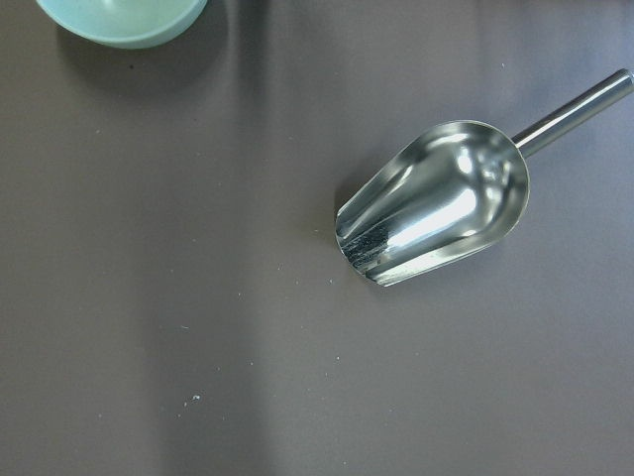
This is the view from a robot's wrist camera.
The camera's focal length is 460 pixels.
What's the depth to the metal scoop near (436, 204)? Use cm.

34.4 centimetres

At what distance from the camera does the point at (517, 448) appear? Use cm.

37.7 centimetres

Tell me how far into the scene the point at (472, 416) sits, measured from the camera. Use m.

0.376 metres

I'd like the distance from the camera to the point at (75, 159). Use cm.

36.5 centimetres

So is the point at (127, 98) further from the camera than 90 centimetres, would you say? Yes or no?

no

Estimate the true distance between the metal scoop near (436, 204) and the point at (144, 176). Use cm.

23.0 centimetres

